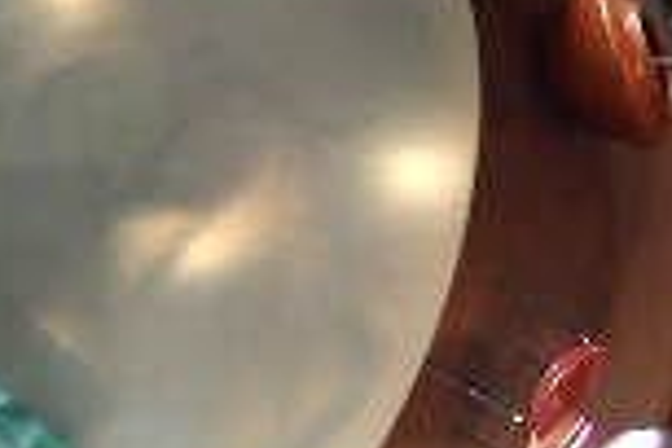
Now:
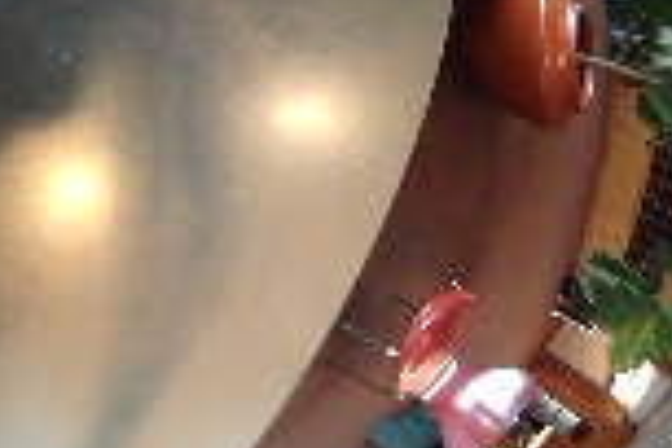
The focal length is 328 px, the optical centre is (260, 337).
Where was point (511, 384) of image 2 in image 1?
[647, 445]
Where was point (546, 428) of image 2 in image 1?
out of view
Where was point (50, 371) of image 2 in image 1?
[153, 439]
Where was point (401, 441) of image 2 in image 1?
out of view
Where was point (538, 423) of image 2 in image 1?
out of view
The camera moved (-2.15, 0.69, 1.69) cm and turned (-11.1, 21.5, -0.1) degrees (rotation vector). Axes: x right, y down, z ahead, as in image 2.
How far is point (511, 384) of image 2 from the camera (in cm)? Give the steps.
Match in image 1: (647, 445)
Lens distortion: too large to triangulate
Estimated depth ≈ 106.4 cm
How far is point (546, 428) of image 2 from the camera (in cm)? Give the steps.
Match in image 1: out of view, so can't triangulate
Estimated depth ≈ 533.5 cm
